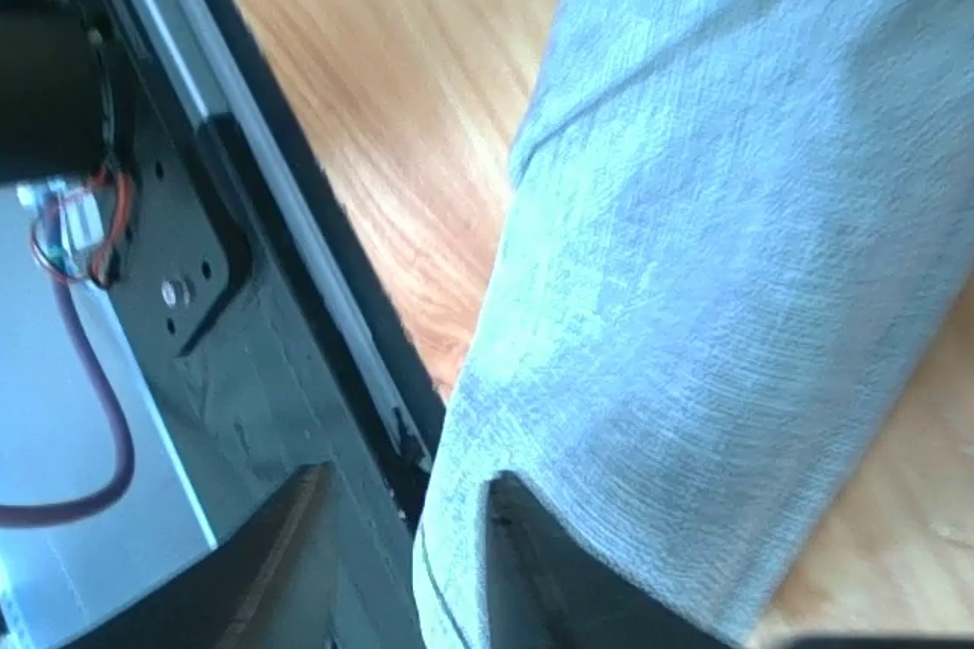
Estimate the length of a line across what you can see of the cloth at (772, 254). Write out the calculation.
Physical span ~ 7.8 cm
Edge pixels: (523, 123), (931, 338)
Span in the image = sqrt((931 - 523)**2 + (338 - 123)**2) = 461 px
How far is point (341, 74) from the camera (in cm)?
26.3
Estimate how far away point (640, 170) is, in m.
0.165
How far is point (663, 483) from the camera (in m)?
0.179
